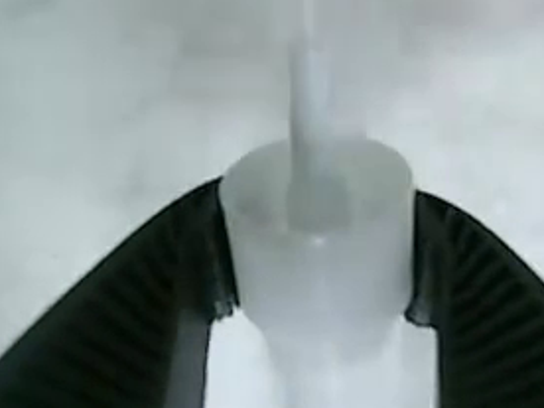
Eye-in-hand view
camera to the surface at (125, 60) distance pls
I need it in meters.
0.143 meters

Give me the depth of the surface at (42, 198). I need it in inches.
6.1 inches

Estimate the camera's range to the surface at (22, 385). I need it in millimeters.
97 millimeters

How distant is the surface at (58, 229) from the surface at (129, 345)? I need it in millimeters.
60 millimeters

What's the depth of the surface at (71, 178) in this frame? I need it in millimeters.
153 millimeters

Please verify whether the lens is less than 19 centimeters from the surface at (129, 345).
Yes

